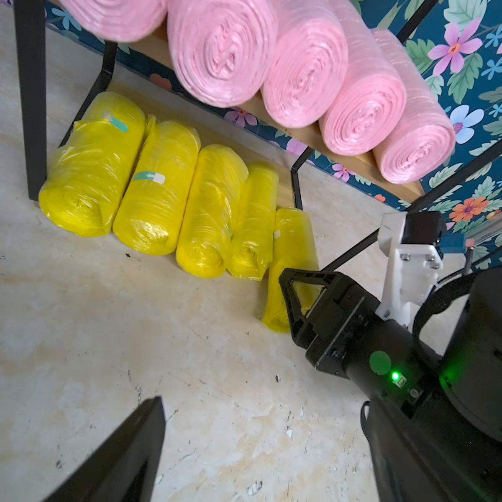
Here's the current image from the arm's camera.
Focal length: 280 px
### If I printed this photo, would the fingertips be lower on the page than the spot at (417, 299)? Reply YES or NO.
YES.

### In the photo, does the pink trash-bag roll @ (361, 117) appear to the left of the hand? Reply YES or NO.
NO.

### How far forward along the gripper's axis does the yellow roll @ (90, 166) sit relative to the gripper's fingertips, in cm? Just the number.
16.6

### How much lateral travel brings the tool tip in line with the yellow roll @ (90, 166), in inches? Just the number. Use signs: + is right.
-5.6

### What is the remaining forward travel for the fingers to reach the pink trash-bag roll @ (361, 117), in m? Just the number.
0.115

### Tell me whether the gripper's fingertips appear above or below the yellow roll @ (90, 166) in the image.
Below.

